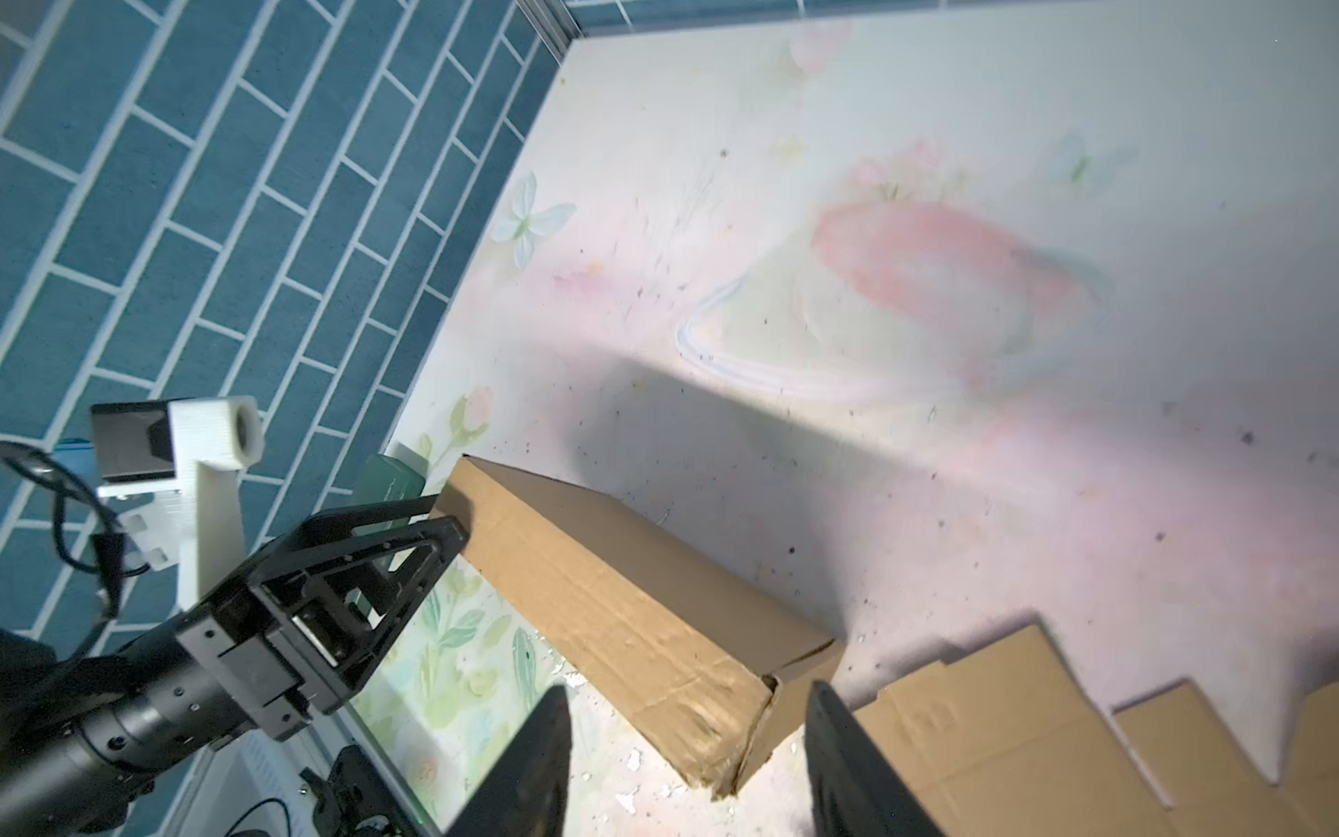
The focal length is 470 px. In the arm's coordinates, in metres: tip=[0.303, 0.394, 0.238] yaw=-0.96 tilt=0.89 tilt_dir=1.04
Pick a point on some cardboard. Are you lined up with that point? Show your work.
Cardboard: at (694, 652)
Going straight down, the gripper lands at: (847, 636)
Gap right in the picture ≈ -0.031 m
Gap up in the picture ≈ 0.003 m
Picture right, in the arm's axes = (cos(yaw), sin(yaw)) = (cos(-0.96), sin(-0.96)) = (0.574, -0.819)
Picture up, in the arm's axes = (-sin(yaw), cos(yaw)) = (0.819, 0.574)
Move = gap right × picture right + gap up × picture up = -0.031 × (0.574, -0.819) + 0.003 × (0.819, 0.574) = (-0.015, 0.027) m
Goal = tip + move = (0.303, 0.394) + (-0.015, 0.027) = (0.288, 0.421) m
Length of the move = √((-0.015)² + 0.027²) = 0.031 m
Lined up (within 0.02 m)? 0.031 ≥ 0.02, so no
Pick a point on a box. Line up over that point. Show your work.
Box: at (987, 730)
Going straight down, the gripper lands at: (847, 636)
Gap right in the picture ≈ 0.066 m
Gap up in the picture ≈ -0.041 m
Picture right, in the arm's axes = (cos(yaw), sin(yaw)) = (cos(-0.96), sin(-0.96)) = (0.574, -0.819)
Picture up, in the arm's axes = (-sin(yaw), cos(yaw)) = (0.819, 0.574)
Move = gap right × picture right + gap up × picture up = 0.066 × (0.574, -0.819) + (-0.041) × (0.819, 0.574) = (0.004, -0.078) m
Goal = tip + move = (0.303, 0.394) + (0.004, -0.078) = (0.307, 0.316) m
Length of the move = √(0.004² + (-0.078)²) = 0.078 m
Lined up before the move (within 0.02 m)? 0.078 ≥ 0.02, so no
